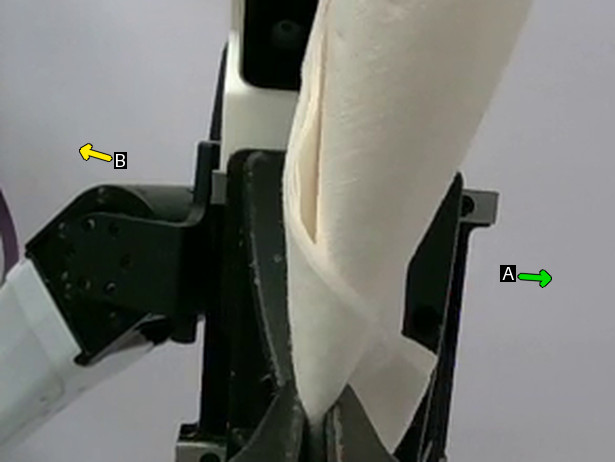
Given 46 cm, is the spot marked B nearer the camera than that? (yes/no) No
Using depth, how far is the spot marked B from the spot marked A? Around 39.4 cm
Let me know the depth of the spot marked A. Around 63.6 cm
